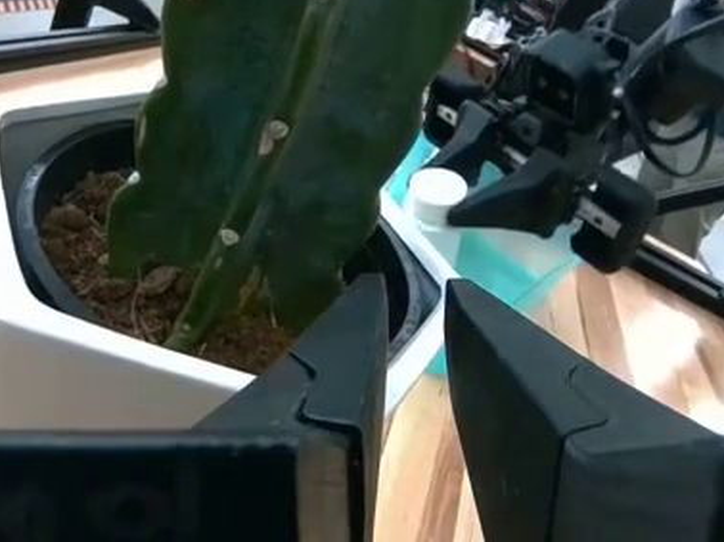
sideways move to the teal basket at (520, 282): Right by 96 millimeters.
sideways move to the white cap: Right by 35 millimeters.
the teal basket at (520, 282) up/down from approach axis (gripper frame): Down by 143 millimeters.
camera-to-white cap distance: 388 millimeters.
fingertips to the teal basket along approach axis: 288 millimeters.
